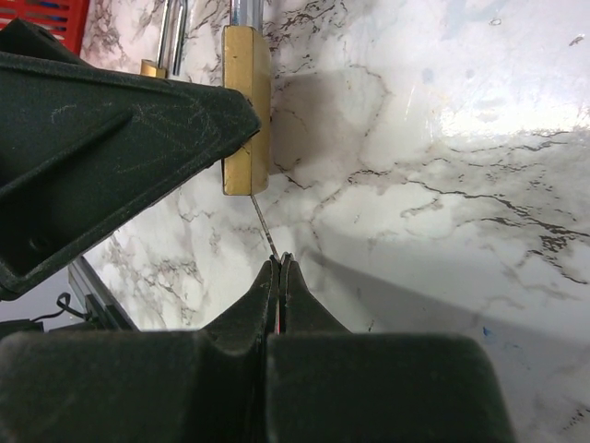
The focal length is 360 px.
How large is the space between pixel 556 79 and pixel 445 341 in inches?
3.49

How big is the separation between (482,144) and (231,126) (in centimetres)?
7.3

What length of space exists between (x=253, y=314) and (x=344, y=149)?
0.262 feet

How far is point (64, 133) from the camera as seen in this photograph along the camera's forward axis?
3.91 inches

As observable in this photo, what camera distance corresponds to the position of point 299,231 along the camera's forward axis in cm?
17.0

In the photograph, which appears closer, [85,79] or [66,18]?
[85,79]

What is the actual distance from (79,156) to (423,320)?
119 millimetres

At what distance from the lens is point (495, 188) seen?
0.10 m

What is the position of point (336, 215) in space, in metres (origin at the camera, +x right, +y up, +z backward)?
(0.016, 0.003, -0.151)

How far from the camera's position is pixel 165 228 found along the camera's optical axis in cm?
30.1

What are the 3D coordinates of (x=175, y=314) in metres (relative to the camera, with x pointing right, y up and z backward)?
(-0.101, -0.075, -0.300)

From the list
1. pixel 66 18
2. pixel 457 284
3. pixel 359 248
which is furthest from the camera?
pixel 66 18

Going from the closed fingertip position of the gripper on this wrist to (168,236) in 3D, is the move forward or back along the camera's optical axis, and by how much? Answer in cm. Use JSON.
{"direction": "forward", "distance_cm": 14.8}

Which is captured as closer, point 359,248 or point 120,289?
point 359,248

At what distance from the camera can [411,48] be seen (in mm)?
118

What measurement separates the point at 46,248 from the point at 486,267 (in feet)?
0.42

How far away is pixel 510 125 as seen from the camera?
3.86 inches

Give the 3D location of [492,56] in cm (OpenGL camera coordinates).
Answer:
(5.4, 4.6, -10.0)

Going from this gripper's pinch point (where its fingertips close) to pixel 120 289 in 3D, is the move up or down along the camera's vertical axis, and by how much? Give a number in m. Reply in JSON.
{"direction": "down", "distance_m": 0.059}

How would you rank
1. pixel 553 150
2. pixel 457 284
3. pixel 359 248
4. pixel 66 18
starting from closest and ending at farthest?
1. pixel 553 150
2. pixel 457 284
3. pixel 359 248
4. pixel 66 18

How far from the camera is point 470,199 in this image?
10.8cm

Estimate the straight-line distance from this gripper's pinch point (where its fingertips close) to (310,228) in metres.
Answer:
0.03

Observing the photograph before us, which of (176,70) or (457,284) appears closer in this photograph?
(457,284)

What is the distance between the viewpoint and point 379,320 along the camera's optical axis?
138 millimetres

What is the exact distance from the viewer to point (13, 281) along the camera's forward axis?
9.3 cm

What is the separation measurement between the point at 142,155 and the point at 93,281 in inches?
20.89

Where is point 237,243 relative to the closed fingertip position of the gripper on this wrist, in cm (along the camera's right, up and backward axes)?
(-2.9, 0.8, -6.4)
